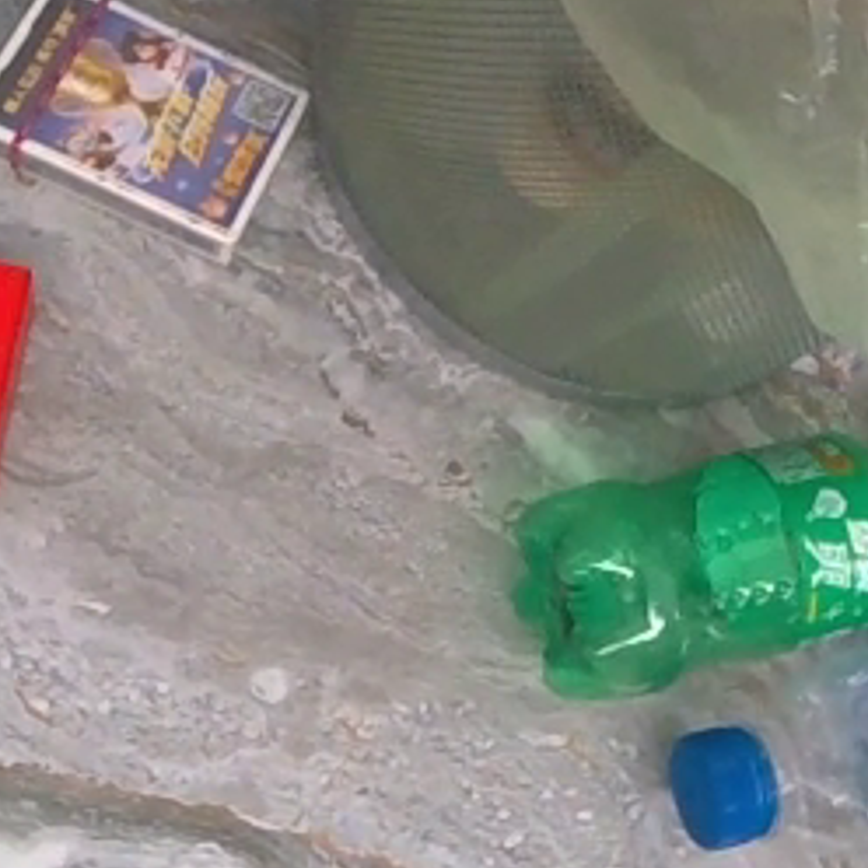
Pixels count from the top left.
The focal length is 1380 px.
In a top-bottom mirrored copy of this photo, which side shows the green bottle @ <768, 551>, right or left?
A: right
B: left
A
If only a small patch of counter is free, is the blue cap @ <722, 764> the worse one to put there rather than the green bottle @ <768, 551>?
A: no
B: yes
A
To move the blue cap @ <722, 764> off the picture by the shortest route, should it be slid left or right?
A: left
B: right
B
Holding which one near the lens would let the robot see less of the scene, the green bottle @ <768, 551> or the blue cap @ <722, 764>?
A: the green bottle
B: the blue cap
A
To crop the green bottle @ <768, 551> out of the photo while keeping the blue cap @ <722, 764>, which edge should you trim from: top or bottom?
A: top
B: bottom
A
